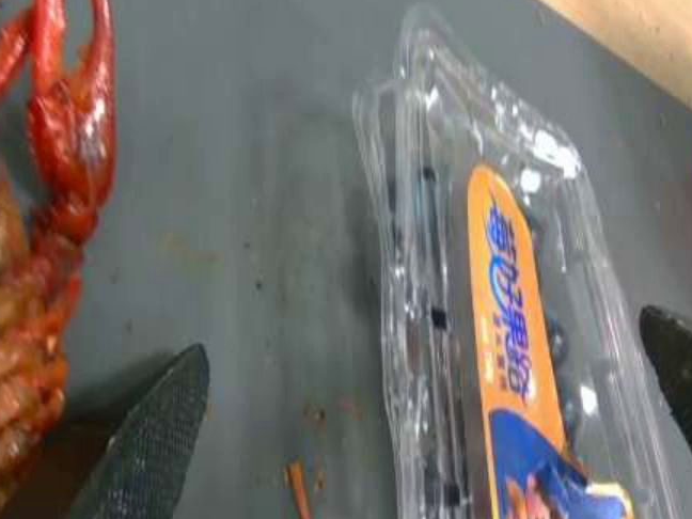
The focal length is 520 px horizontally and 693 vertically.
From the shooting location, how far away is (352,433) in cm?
15.3

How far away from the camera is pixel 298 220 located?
172 millimetres

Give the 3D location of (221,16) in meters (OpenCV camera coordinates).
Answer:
(-0.043, -0.063, 0.187)

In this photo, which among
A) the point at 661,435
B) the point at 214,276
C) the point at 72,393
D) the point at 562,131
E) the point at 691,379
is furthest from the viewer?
the point at 562,131

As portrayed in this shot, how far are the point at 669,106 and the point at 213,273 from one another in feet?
1.291

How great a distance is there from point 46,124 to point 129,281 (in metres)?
0.034

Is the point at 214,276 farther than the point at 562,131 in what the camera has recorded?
No

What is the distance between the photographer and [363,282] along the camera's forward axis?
0.579 feet

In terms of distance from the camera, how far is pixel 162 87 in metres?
0.164

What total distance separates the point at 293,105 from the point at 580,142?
188 mm

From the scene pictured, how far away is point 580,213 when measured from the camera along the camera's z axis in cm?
26.0

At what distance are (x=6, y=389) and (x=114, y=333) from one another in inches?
1.49

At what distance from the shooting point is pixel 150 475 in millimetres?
100

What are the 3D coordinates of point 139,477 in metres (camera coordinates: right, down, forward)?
(-0.038, 0.030, 0.096)

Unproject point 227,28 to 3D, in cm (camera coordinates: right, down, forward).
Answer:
(-4.1, -6.0, 18.6)

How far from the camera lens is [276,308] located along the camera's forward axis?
156 mm

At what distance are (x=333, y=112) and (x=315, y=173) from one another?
2.5 cm

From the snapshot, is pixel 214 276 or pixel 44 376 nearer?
pixel 44 376

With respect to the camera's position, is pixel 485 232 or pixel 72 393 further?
pixel 485 232

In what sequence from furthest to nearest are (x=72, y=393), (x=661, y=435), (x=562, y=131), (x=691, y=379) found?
(x=562, y=131) > (x=661, y=435) > (x=72, y=393) > (x=691, y=379)

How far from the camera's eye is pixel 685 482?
9.13 inches

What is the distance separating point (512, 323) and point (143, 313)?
108 mm

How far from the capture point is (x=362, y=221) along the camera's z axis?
0.186 m
